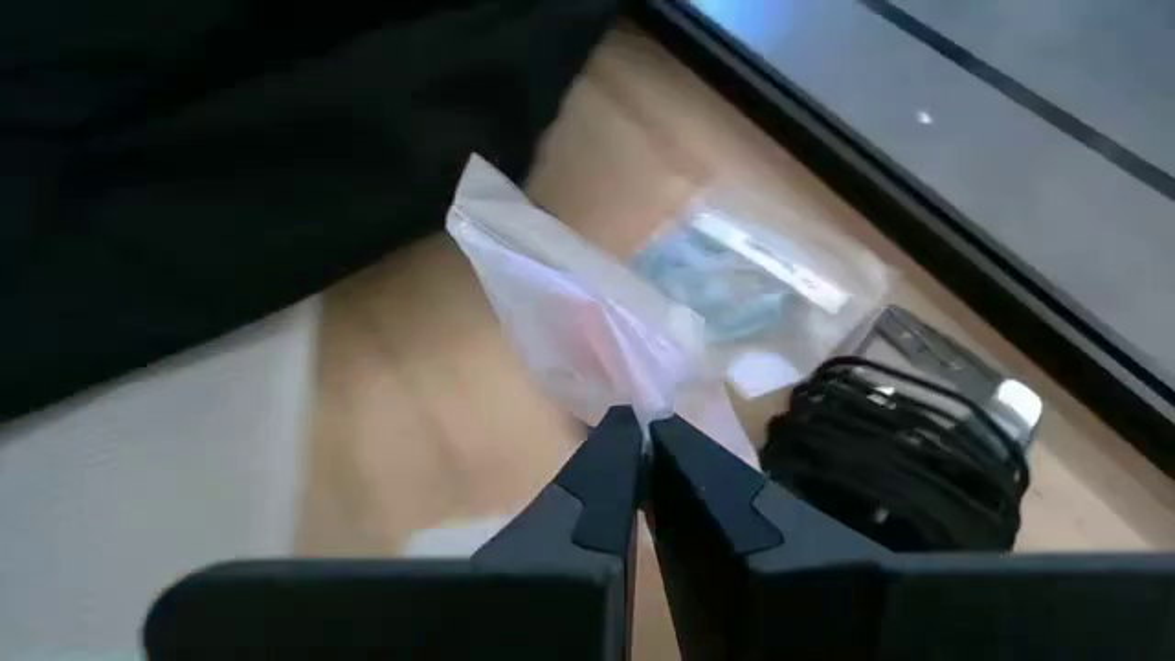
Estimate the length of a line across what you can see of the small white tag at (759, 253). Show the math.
Actual span ≈ 7.8 cm
Edge pixels: (700, 215), (841, 305)
Span in the image = √((841 - 700)² + (305 - 215)²) = 167 px
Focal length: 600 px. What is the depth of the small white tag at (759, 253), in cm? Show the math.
Distance from the camera = focal length · actual span / span in the image = 600 · 7.8 / 167 = 28.0 cm
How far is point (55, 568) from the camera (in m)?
0.214
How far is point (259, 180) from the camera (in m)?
0.227
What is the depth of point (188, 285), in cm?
22.1
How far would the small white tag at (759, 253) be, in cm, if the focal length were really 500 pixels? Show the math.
Distance from the camera = focal length · actual span / span in the image = 500 · 7.8 / 167 = 23.4 cm
